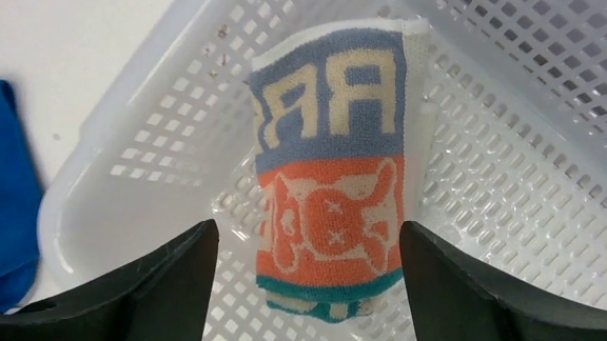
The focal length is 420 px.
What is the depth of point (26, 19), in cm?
29.3
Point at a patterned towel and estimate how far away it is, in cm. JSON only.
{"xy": [335, 89], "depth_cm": 19.8}
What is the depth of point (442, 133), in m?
0.266
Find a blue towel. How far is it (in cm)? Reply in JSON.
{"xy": [2, 185], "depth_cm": 28.6}
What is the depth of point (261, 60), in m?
0.215
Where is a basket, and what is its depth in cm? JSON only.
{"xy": [529, 3], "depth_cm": 20.0}
